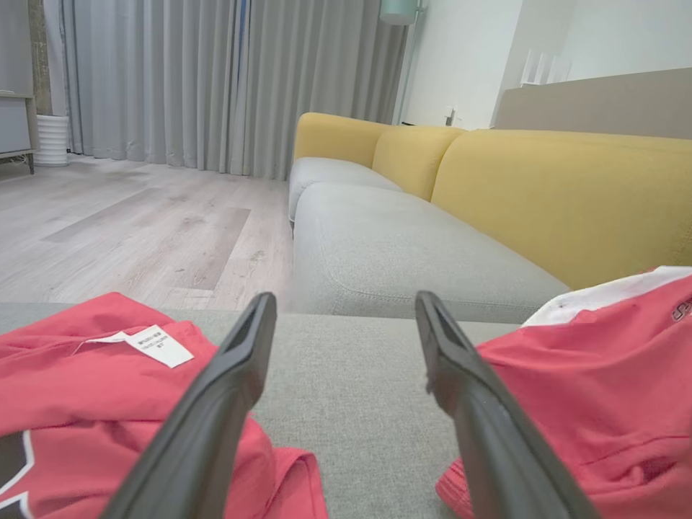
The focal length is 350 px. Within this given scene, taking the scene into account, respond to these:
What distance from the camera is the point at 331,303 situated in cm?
58.8

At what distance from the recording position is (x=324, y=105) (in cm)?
337.0

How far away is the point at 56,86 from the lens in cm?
288.5

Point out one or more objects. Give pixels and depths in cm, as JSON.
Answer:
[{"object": "pale wood floor", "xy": [63, 238], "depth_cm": 137.6}]

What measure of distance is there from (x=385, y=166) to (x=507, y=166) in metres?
1.307

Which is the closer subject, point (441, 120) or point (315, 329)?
point (315, 329)

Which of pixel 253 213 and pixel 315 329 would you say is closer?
pixel 315 329

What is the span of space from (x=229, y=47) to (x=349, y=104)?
115.8 centimetres

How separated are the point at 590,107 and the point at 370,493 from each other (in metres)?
1.457

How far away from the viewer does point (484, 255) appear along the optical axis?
773 millimetres

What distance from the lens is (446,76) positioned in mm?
2339

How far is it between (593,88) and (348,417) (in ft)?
4.746

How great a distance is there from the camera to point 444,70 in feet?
7.864

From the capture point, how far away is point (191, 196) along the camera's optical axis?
234.2cm

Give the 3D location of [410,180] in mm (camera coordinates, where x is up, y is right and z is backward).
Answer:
(408, 337, -1855)

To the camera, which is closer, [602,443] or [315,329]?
[602,443]

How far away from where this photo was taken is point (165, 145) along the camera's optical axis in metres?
3.296

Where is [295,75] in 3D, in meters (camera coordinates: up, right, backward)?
(1.672, -0.459, -3.254)
